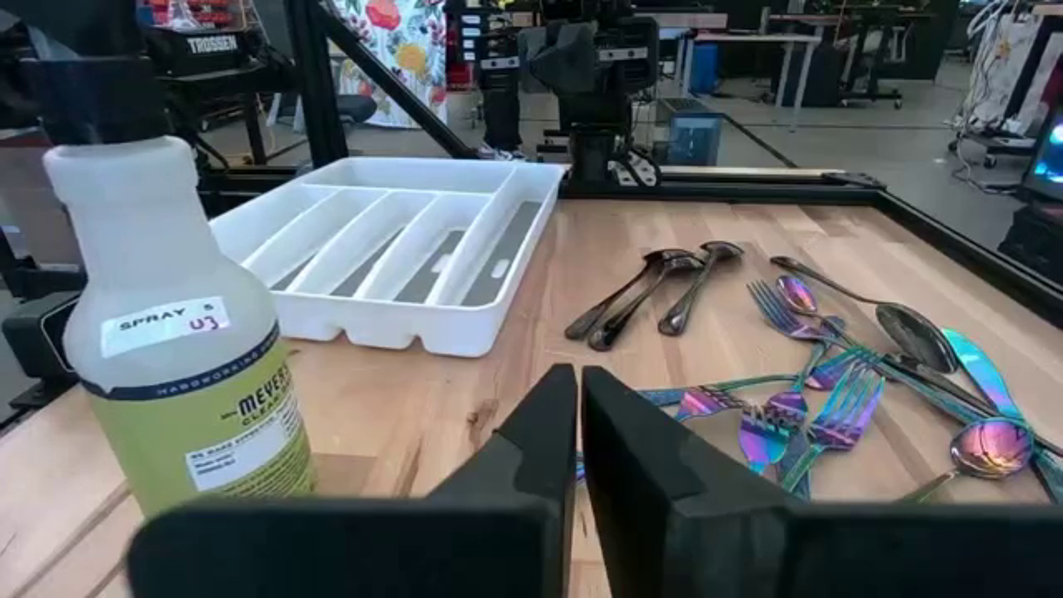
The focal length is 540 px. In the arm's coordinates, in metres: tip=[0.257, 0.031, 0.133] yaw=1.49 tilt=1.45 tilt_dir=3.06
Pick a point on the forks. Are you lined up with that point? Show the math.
Forks: at (844, 427)
Where the gripper would land if lowered straight down: below the picture
Gap right in the picture ≈ 0.172 m
Gap up in the picture ≈ 0.154 m
Picture right, in the arm's axes = (cos(yaw), sin(yaw)) = (cos(1.49), sin(1.49)) = (0.081, 0.997)
Picture up, in the arm's axes = (-sin(yaw), cos(yaw)) = (-0.997, 0.081)
Move = gap right * picture right + gap up * picture up = 0.172 * (0.081, 0.997) + 0.154 * (-0.997, 0.081) = (-0.140, 0.184) m
New position = tip + move = (0.257, 0.031) + (-0.140, 0.184) = (0.117, 0.215) m
Length of the move = sqrt((-0.140)^2 + 0.184^2) = 0.231 m
Lined up (within 0.02 m)? 0.231 >= 0.02, so no
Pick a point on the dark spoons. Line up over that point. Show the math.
Dark spoons: at (656, 284)
Where the gripper would land if lowered straight down: below the picture
Gap right in the picture ≈ 0.101 m
Gap up in the picture ≈ 0.341 m
Picture right, in the arm's axes = (cos(yaw), sin(yaw)) = (cos(1.49), sin(1.49)) = (0.081, 0.997)
Picture up, in the arm's axes = (-sin(yaw), cos(yaw)) = (-0.997, 0.081)
Move = gap right * picture right + gap up * picture up = 0.101 * (0.081, 0.997) + 0.341 * (-0.997, 0.081) = (-0.332, 0.128) m
New position = tip + move = (0.257, 0.031) + (-0.332, 0.128) = (-0.075, 0.159) m
Length of the move = sqrt((-0.332)^2 + 0.128^2) = 0.356 m
Already lined up (within 0.02 m)? 0.356 >= 0.02, so no
